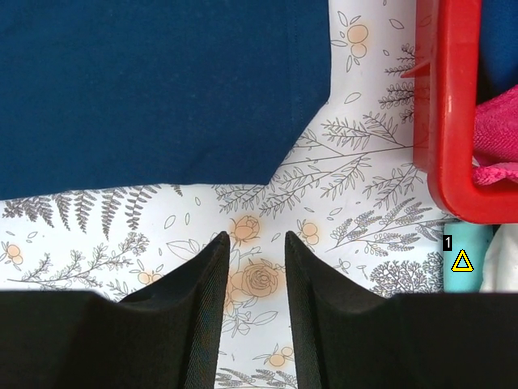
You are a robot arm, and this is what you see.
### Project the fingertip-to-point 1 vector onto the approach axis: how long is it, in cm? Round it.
Point 1 lies ahead of the gripper tips, along the gripper axis, by 2 centimeters.

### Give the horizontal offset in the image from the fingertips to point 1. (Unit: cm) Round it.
Measured left/right from the fingertips, point 1 sits 13 centimeters right.

